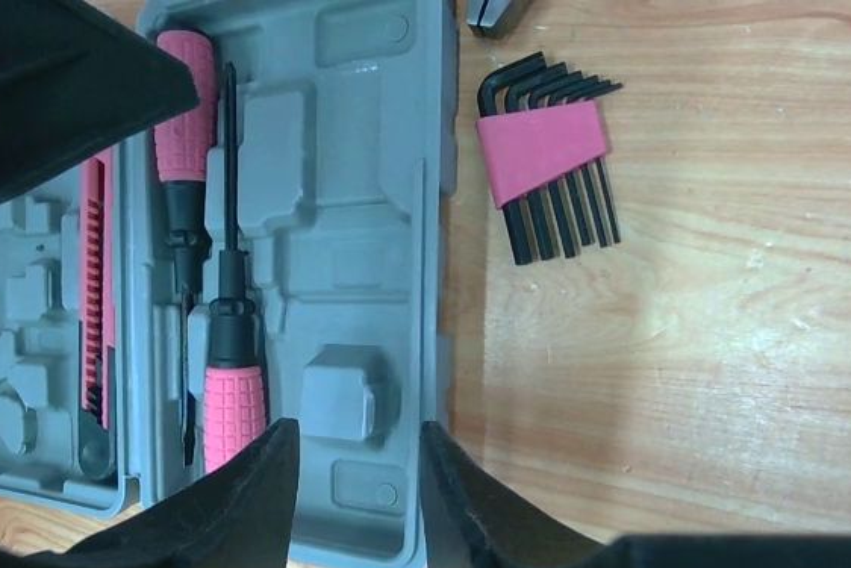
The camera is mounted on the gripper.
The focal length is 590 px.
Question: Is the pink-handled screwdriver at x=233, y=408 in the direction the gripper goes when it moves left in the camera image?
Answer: Yes.

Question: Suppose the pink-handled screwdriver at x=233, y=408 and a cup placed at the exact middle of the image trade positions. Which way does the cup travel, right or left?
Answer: Left.

